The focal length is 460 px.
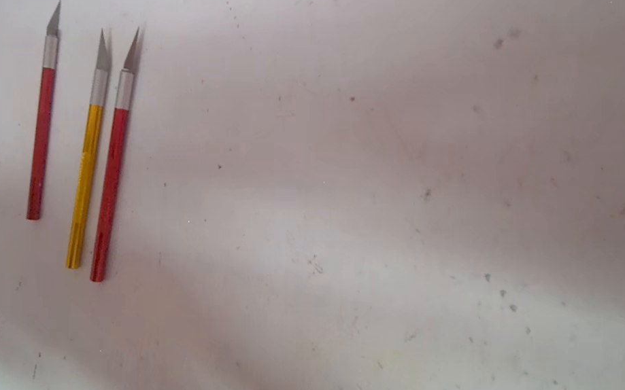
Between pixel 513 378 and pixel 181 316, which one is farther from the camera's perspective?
pixel 181 316

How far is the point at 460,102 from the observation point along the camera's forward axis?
183mm

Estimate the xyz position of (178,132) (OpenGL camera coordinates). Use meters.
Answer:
(-0.073, 0.031, -0.236)

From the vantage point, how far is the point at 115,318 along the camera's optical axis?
0.248 m

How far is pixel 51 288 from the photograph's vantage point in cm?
27.2

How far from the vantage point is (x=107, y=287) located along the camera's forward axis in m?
0.253

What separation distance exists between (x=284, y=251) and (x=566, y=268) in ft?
0.337

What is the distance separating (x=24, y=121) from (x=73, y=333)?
0.472ft

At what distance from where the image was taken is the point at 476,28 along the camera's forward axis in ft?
0.594

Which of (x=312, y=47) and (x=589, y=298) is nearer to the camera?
(x=589, y=298)

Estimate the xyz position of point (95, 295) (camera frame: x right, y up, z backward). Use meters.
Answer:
(-0.130, -0.056, -0.255)

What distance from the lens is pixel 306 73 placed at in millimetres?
207

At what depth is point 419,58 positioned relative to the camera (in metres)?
0.189

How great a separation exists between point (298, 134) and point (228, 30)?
66 millimetres

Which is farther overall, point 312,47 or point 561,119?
point 312,47

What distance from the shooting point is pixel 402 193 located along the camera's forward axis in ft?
0.620

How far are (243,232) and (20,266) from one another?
18.4cm

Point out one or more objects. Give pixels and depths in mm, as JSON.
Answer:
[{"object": "table", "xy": [518, 126], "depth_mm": 175}]
